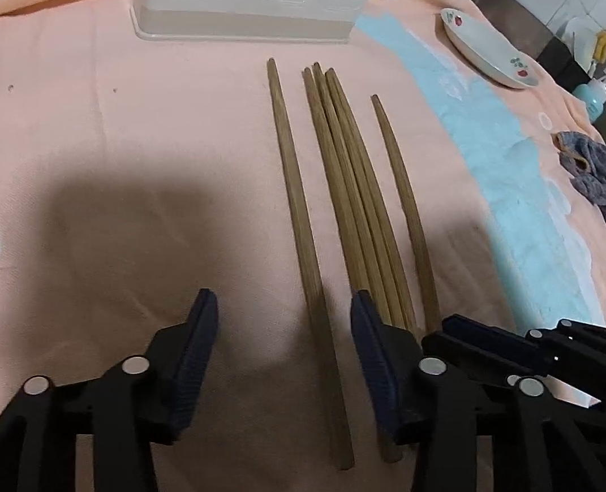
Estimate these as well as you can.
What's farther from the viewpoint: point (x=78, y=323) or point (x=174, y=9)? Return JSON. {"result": "point (x=174, y=9)"}
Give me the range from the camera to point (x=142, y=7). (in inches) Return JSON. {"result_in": 6.8}
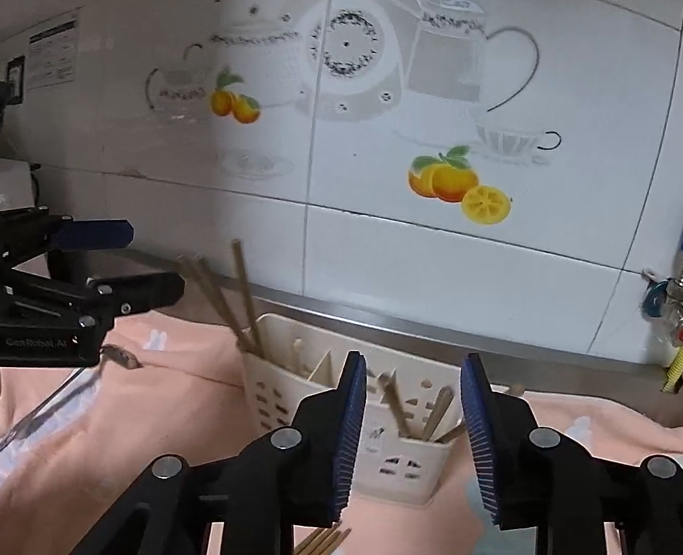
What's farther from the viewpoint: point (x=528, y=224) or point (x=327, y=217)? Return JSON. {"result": "point (x=327, y=217)"}
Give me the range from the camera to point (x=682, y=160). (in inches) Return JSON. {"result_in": 10.1}
